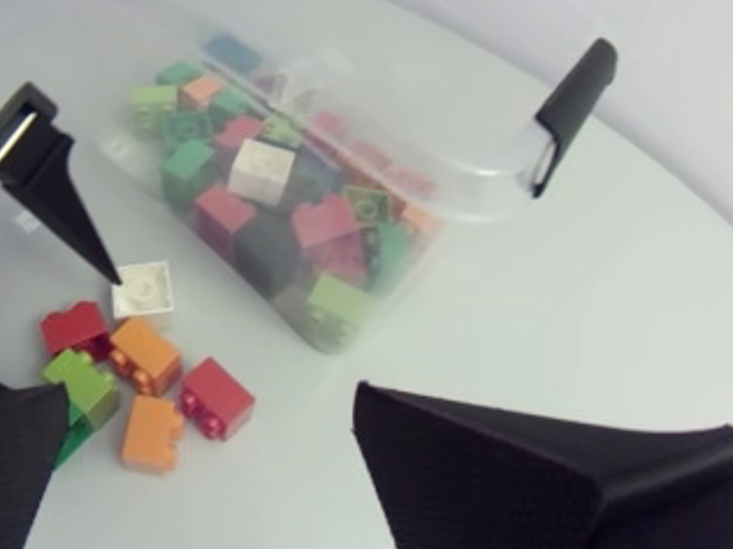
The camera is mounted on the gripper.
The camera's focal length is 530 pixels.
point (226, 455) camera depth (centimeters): 24.8
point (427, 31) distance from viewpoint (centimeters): 28.8
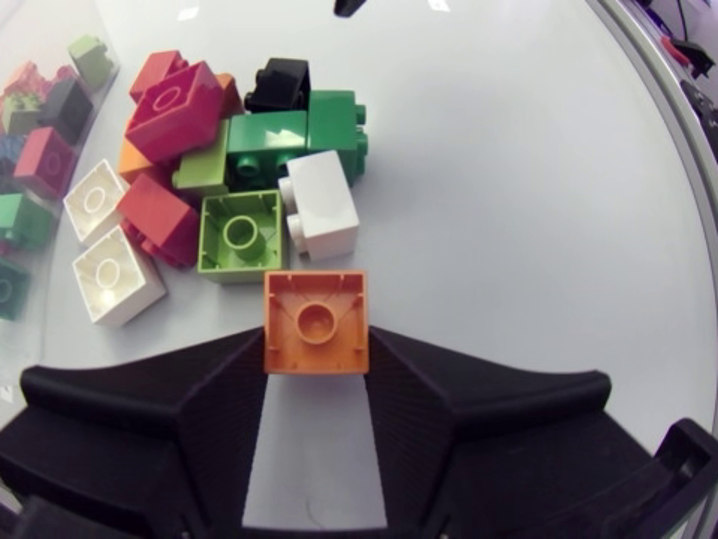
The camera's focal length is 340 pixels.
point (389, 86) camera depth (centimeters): 16.9
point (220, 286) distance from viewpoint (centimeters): 13.6
